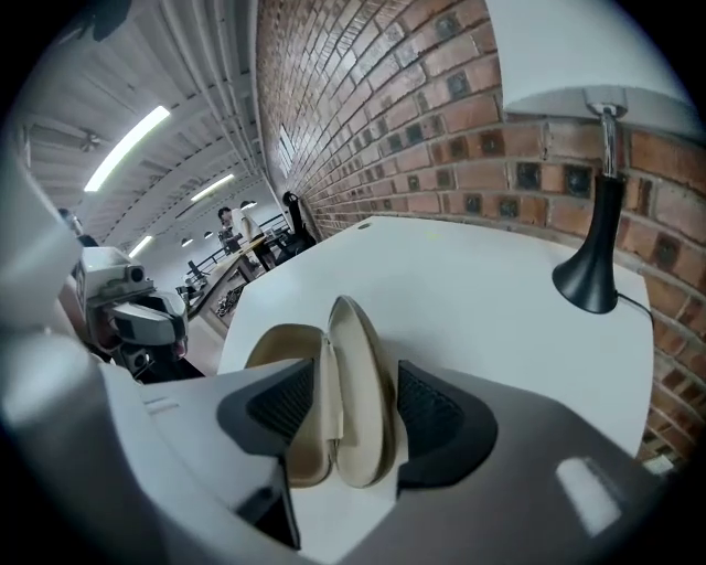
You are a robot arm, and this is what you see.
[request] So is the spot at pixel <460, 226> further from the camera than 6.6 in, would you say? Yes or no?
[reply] Yes
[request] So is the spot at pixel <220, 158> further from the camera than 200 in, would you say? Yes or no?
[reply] No
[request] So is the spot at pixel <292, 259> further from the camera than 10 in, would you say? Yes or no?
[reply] Yes
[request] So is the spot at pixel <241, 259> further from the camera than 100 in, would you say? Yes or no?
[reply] No
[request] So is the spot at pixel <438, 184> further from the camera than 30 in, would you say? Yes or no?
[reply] No
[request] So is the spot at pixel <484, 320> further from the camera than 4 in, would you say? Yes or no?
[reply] Yes
